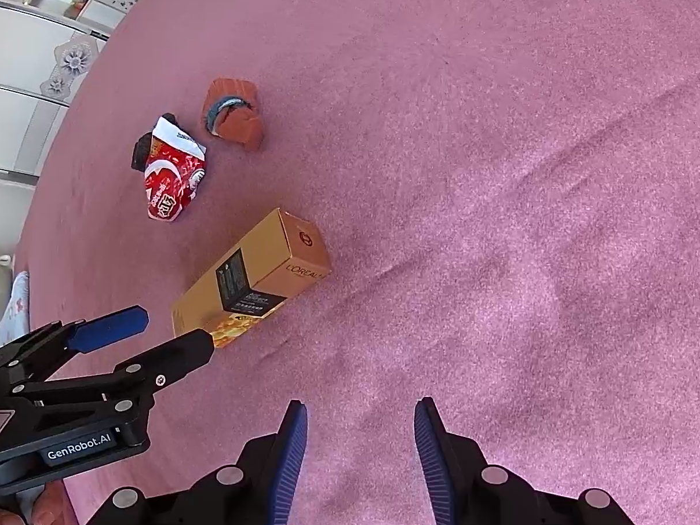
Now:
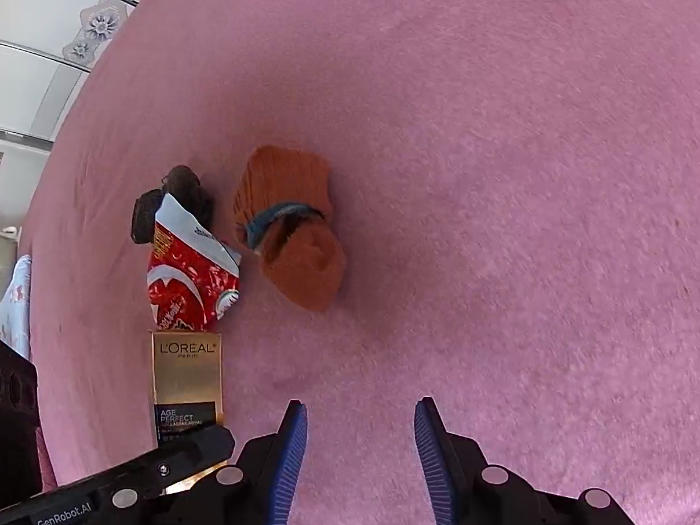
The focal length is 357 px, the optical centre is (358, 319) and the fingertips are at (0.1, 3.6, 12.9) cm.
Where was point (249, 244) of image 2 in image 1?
[209, 129]
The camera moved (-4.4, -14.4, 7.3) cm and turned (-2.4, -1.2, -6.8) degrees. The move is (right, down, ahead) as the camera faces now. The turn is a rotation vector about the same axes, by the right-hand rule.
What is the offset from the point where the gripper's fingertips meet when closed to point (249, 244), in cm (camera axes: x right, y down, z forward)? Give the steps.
Same point in image 1: (209, 129)
Lens distortion: too large to triangulate
Depth by eye ~ 16.4 cm
Right of the camera ~ -5.3 cm
Down from the camera ~ -3.6 cm
From the fingertips = (right, down, depth) - fingertips = (-5.3, -3.6, 16.4) - (0.1, 3.6, 12.9) = (-5.4, -7.2, 3.5) cm
Would closing now pinch that exact spot? no
